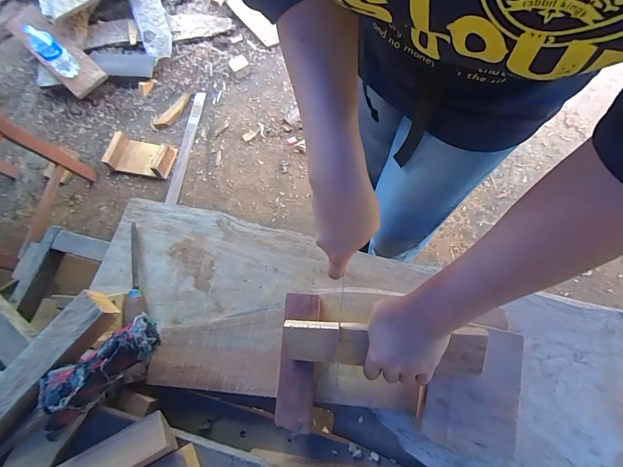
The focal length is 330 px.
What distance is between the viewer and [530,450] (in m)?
0.442

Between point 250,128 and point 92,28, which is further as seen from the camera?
point 92,28

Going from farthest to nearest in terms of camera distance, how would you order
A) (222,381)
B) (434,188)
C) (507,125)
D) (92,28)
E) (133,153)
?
(92,28) > (133,153) > (434,188) > (222,381) > (507,125)

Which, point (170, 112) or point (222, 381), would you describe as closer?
point (222, 381)

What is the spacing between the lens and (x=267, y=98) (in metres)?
1.493

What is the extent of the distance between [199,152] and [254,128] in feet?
0.853

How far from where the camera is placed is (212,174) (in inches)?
53.99

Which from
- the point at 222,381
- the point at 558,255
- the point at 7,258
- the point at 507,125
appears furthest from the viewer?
the point at 7,258

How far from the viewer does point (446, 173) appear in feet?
1.711

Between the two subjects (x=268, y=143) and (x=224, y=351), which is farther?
(x=268, y=143)

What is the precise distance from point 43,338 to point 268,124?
116.3 centimetres

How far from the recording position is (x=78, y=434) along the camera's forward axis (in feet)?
1.452

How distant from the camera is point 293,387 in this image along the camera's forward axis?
0.454 metres

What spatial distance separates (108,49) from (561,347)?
208.5 centimetres

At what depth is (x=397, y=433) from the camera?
46.2cm

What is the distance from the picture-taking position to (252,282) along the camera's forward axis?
545 millimetres

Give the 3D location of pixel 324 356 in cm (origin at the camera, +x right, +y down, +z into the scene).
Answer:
(1.8, 16.5, 44.5)

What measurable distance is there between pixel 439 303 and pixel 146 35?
6.161ft

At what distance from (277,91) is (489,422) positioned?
1.451 metres

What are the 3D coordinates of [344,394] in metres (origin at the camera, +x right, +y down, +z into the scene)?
(0.048, 0.230, 0.476)

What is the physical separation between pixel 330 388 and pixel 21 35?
237.7 centimetres

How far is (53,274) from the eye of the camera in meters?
0.655

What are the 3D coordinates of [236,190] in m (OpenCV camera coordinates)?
(-0.301, -0.172, 1.338)
